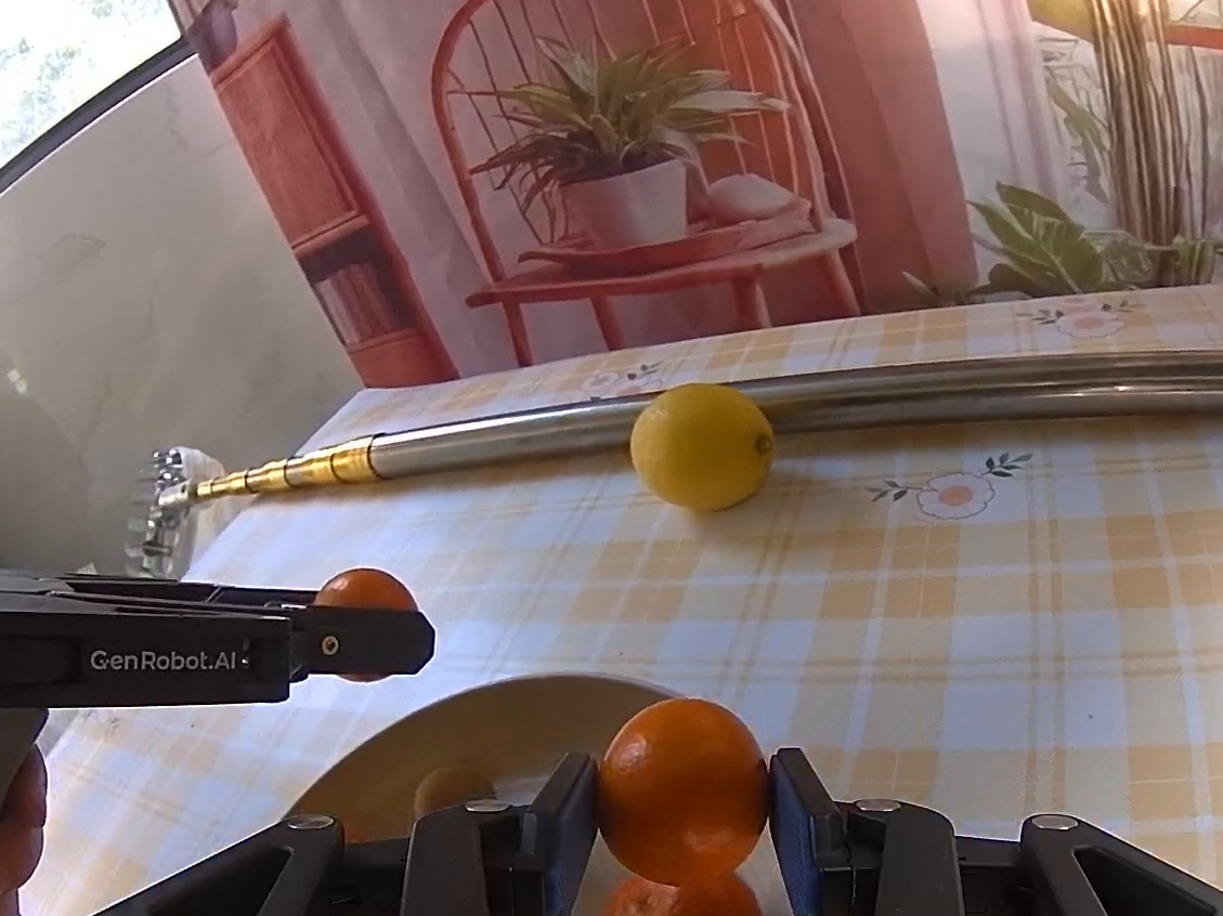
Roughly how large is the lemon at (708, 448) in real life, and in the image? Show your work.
True size ≈ 6.0 cm
Opposite edges: (630, 448), (773, 448)
Size in pixels = 773 − 630 = 143 px
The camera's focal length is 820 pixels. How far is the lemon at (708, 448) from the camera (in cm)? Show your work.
Distance = focal length × true size ÷ size in pixels = 820 × 6.0 ÷ 143 = 34.4 cm
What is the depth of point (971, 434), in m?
0.336
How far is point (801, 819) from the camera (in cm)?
10.5
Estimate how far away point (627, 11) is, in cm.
60.9
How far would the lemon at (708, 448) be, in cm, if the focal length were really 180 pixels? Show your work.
Distance = focal length × true size ÷ size in pixels = 180 × 6.0 ÷ 143 = 7.6 cm
